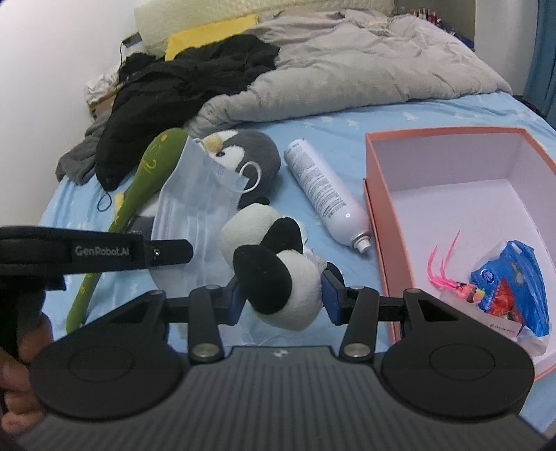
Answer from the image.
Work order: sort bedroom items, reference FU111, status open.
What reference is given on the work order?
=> The work order's reference is FU111.
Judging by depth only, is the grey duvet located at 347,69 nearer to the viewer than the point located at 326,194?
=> No
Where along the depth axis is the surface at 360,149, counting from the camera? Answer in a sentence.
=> It's roughly 18.7 in from the lens.
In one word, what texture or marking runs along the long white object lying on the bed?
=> Ridges
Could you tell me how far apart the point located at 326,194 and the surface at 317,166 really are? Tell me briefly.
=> 2.3 in or so.
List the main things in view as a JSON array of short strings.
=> ["black gripper", "soft toy", "white ribbed object", "open pink box", "blue sheet", "grey bedding", "black cloth", "yellow item", "long green item"]
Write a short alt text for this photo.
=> A black robotic gripper reaches over a bed with a soft toy and an open box on it.
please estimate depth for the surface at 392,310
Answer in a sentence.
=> It's 3.3 in away.
